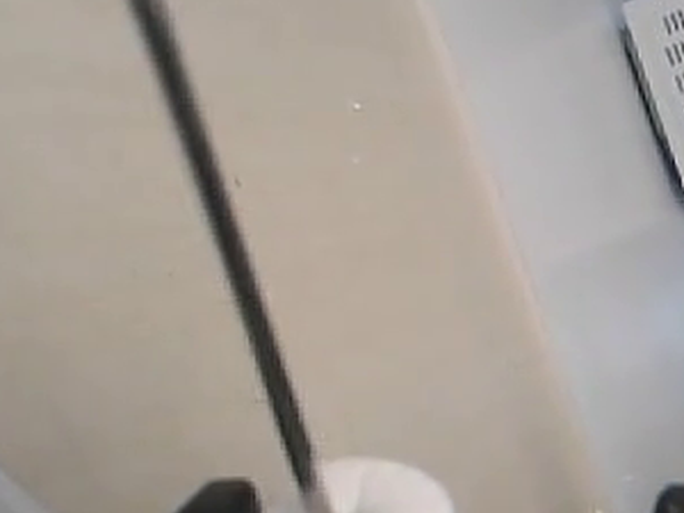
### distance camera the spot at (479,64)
About 890mm.

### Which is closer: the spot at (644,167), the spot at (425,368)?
It looks like the spot at (425,368) is nearer.

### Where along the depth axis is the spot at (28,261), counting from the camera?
Somewhere near 376mm.

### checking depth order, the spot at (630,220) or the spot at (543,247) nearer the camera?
It looks like the spot at (543,247) is nearer.

